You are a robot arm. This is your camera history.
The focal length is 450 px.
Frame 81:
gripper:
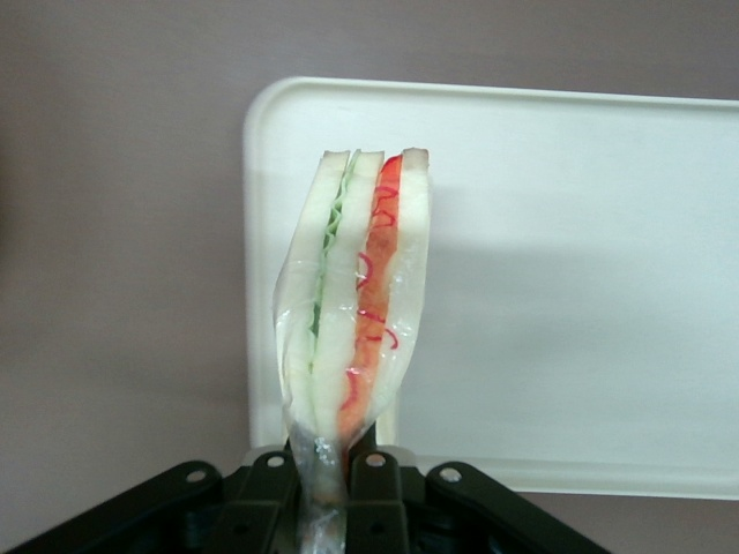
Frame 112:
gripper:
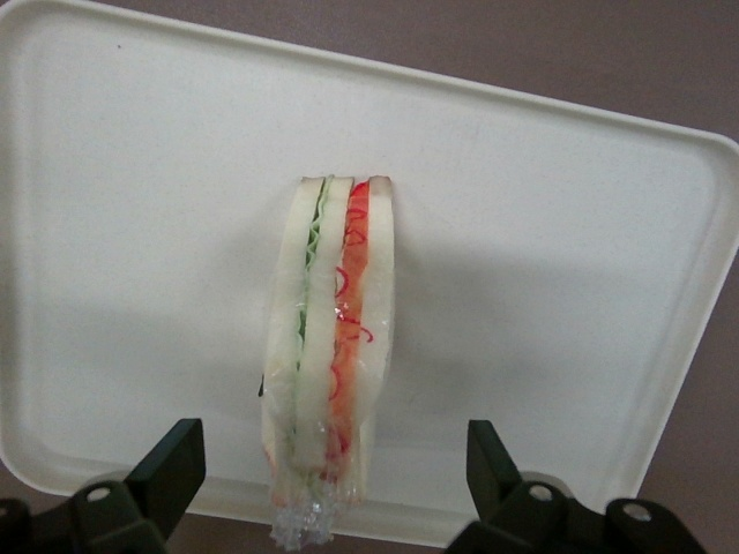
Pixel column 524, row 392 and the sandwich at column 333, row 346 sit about 140 mm from each other.
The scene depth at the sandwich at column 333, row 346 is 177 mm.
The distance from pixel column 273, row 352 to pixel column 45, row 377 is 171 mm.
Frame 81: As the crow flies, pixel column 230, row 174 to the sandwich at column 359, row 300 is 169 mm.
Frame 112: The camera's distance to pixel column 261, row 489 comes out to 278 mm.
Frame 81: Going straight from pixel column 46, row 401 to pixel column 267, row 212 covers 212 mm.
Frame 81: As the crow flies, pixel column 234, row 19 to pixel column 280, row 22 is 26 mm.
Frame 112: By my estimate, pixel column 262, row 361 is 255 mm from the camera.
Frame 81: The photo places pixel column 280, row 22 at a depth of 252 mm.
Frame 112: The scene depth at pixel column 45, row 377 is 256 mm.
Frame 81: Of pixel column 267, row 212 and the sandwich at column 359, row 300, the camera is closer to the sandwich at column 359, row 300.
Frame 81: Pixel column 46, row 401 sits 315 mm from the camera.
